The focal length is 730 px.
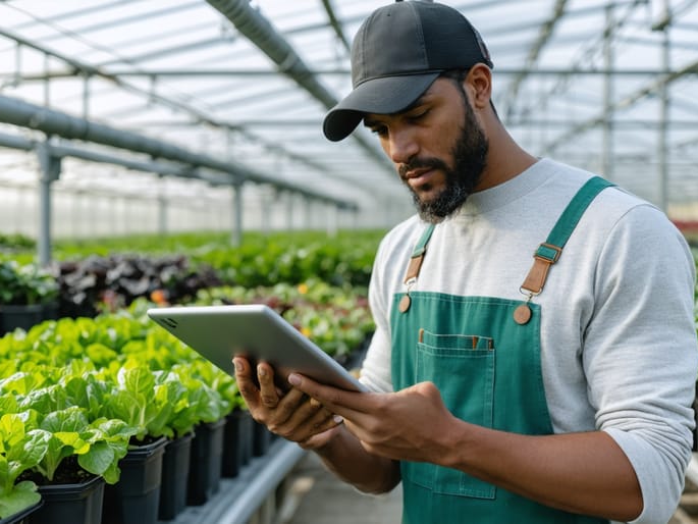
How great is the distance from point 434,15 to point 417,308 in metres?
0.58

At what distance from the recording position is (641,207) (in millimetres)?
1274

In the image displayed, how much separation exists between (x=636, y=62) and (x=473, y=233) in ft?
37.5

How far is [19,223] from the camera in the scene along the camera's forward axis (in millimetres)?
21799

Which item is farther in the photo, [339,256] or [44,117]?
[339,256]

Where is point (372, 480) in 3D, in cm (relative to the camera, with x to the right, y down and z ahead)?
(5, 49, 165)

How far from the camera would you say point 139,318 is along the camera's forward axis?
12.4 feet

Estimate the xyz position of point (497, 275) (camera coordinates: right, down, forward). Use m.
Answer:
(0.28, 0.03, 1.39)

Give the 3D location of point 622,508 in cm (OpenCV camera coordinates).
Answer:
(44, 39, 117)

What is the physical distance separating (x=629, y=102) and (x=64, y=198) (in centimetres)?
1991

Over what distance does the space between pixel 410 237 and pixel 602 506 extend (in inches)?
28.6

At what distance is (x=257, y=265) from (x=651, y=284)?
6.32m

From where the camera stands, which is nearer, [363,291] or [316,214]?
[363,291]

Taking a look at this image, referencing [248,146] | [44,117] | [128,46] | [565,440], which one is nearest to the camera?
[565,440]

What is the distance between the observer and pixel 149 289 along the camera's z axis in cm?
534

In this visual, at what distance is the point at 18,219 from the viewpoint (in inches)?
857

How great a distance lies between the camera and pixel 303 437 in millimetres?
1424

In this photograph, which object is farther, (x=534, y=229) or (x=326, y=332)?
(x=326, y=332)

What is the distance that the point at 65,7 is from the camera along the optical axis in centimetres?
674

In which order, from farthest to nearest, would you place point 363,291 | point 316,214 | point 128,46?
point 316,214 → point 128,46 → point 363,291

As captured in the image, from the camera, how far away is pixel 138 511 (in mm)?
1921

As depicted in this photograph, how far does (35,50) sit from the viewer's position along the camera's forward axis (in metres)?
7.15

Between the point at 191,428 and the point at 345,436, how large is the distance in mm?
765
